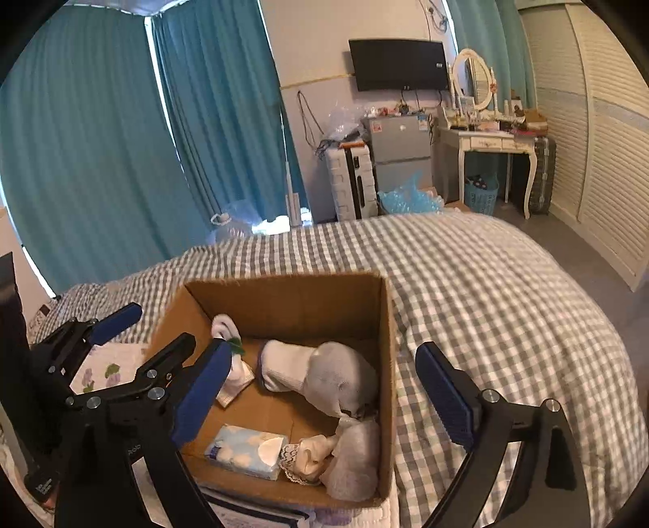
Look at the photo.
From the lens, the spot at (374, 135) is about one hundred thirty-three centimetres away.
The spot at (461, 199) sits one hundred fifty-seven centimetres from the camera.
Looking through the camera, the spot at (272, 193) is about one hundred ninety-seven centimetres away.
Between the spot at (473, 256) and the spot at (326, 338), the object deeper in the scene is the spot at (473, 256).
The camera sees the spot at (215, 82) at a depth of one hundred thirty-nine centimetres.
